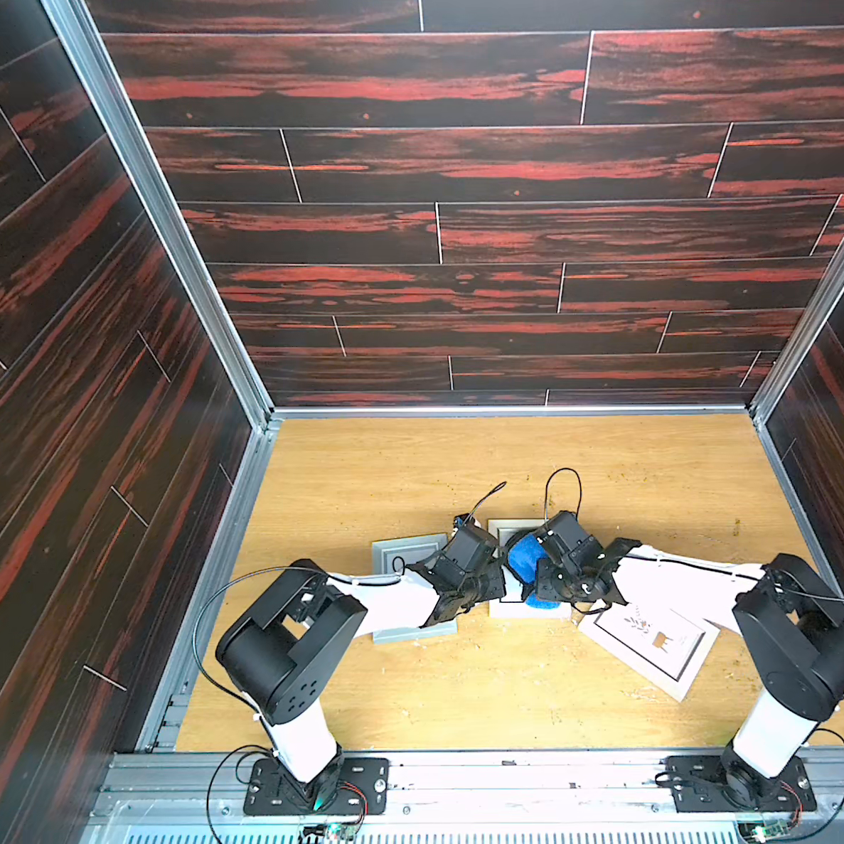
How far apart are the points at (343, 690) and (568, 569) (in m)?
0.427
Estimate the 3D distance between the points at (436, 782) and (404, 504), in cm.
50.4
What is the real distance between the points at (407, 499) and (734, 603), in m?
0.715
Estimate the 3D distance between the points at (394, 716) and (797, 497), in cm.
93.7
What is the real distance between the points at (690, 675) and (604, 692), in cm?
13.9
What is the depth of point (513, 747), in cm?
80.0
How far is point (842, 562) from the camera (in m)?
0.986
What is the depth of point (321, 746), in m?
0.625
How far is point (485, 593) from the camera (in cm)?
84.8
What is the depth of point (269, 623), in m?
0.489
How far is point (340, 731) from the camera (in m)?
0.812
